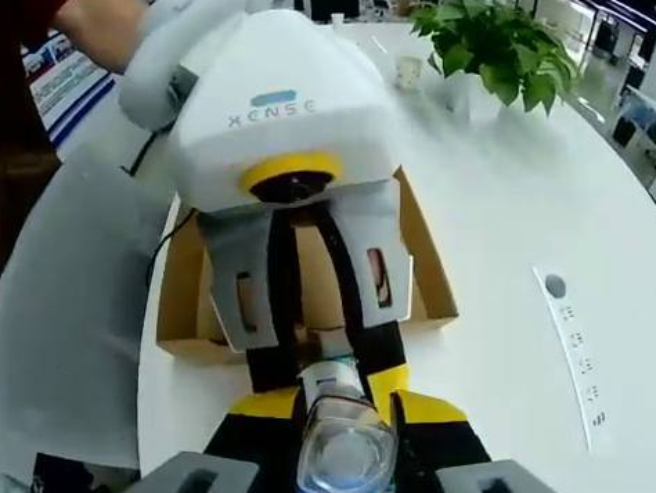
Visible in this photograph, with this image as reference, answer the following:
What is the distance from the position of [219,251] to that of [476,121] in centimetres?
67.0

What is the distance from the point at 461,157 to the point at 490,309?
31.0cm

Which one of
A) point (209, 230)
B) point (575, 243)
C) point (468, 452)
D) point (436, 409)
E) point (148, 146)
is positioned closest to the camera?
point (468, 452)

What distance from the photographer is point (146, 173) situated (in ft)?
6.093

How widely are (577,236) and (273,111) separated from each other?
0.550 metres

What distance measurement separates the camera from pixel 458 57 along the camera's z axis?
0.409 metres

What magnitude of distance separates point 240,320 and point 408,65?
0.753m

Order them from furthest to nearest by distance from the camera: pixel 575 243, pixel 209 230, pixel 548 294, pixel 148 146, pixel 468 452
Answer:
pixel 148 146 > pixel 575 243 > pixel 548 294 > pixel 209 230 > pixel 468 452

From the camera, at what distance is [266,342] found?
0.120 m

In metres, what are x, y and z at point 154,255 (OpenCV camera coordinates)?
(-0.283, 0.013, 0.415)

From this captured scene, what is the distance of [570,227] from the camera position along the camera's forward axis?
38.8 centimetres

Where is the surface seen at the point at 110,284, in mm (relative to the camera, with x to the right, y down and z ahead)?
(-327, 53, 345)

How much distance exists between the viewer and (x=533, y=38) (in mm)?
339

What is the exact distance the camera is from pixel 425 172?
475mm

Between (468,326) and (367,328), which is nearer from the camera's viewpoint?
(367,328)

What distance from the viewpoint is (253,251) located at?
12.0 cm

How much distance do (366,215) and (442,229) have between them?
318 millimetres

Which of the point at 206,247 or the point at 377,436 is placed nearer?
the point at 377,436

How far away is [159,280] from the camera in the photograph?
1.275 feet

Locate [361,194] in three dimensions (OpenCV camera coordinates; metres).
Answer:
(0.014, -0.022, 0.121)

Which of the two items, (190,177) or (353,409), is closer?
(190,177)

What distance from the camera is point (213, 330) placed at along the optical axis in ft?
1.092

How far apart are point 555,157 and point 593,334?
434 mm
